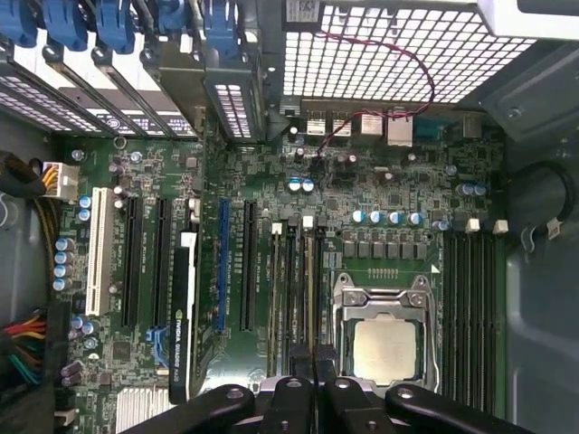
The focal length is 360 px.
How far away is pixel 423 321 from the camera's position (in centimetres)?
24.8

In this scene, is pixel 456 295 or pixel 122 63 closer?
pixel 122 63

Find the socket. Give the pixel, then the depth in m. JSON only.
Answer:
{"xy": [384, 347], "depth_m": 0.246}

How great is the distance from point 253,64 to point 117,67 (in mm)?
60

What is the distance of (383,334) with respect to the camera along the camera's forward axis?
0.25 metres

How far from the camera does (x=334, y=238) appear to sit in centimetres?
25.7

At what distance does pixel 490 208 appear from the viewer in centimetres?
26.2

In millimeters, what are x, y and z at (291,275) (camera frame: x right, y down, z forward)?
(3, 37, 252)

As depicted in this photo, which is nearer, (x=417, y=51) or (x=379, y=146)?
(x=417, y=51)

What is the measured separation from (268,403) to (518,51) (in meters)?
0.18

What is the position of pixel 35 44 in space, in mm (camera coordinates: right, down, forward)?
(-104, -73, 146)

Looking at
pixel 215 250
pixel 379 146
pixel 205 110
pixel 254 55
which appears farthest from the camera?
pixel 379 146

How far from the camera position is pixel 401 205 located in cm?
26.0

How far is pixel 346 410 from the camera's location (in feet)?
0.31

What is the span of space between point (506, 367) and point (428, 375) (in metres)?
0.06

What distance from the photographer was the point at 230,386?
10.8cm

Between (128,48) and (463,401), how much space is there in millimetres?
293

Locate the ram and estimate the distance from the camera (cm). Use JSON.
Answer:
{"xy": [310, 299], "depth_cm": 25.1}

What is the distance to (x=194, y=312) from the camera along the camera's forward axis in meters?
0.18
